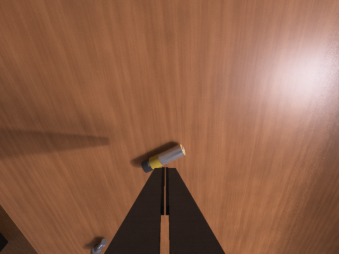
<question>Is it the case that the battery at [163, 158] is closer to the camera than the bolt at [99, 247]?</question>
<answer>Yes</answer>
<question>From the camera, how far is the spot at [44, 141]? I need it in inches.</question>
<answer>Estimated at 6.9 in.</answer>
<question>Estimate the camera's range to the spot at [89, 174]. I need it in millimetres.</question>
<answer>Around 198 mm.</answer>
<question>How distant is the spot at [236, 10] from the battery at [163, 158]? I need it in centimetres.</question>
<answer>roughly 14.9 cm</answer>
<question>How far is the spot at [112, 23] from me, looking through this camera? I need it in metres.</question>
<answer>Somewhere near 0.131 m.</answer>
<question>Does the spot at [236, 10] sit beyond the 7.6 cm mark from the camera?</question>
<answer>Yes</answer>
